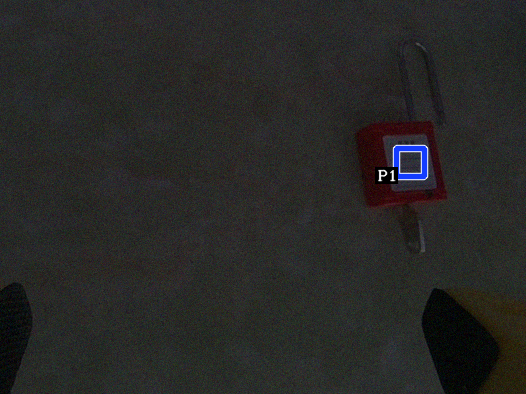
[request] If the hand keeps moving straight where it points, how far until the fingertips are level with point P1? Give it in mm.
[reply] 125
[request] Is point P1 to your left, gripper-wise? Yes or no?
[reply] No
